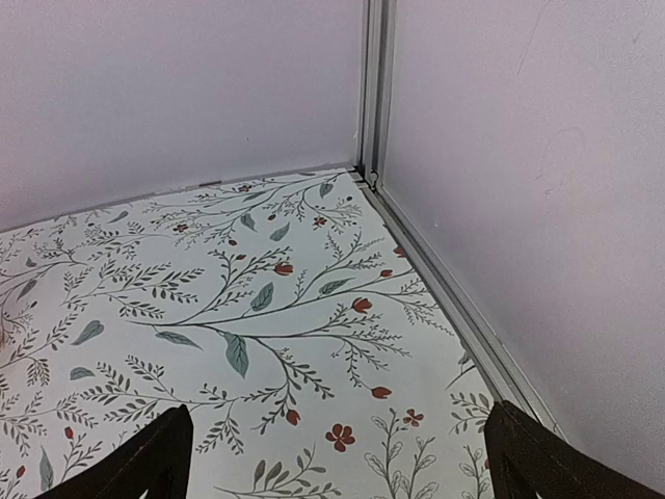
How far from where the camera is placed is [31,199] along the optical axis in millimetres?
355

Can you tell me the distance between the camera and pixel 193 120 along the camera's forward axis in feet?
1.26

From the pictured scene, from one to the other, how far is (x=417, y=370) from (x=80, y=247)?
346 mm

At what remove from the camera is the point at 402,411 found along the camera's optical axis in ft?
0.65

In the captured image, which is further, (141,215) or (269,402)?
(141,215)

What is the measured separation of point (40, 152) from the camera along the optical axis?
327 millimetres

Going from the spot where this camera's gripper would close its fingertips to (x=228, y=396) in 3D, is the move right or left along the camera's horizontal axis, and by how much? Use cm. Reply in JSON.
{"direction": "left", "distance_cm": 6.8}

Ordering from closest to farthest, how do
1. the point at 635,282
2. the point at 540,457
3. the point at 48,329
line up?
the point at 540,457 < the point at 635,282 < the point at 48,329

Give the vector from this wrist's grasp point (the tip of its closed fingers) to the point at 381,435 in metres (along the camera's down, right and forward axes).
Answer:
(0.057, 0.027, 0.094)

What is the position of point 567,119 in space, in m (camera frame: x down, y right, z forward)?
(-0.082, 0.149, 0.182)

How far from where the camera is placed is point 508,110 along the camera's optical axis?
0.23 m

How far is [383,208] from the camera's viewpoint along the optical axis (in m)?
0.41

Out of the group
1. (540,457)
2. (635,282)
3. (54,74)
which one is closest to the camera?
(540,457)

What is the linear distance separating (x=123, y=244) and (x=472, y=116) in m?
0.35

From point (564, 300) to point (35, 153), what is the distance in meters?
0.57

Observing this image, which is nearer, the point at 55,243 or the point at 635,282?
the point at 635,282

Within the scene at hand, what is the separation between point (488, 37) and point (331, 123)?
0.821ft

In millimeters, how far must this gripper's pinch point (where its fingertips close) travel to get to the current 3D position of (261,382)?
134

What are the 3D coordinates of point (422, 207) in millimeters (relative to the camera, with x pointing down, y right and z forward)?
(-46, 101, 398)

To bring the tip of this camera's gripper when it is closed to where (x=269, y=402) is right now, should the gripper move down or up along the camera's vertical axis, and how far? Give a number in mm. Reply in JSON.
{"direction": "down", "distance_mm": 43}

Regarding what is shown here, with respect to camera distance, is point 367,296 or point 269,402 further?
point 367,296

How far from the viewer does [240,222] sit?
0.35m

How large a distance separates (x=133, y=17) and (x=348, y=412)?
0.42 metres

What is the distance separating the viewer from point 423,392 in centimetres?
20.9

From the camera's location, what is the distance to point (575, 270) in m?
0.20

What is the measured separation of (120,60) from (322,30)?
23.7cm

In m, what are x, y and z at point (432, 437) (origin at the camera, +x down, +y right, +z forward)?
(0.112, 0.058, 0.184)
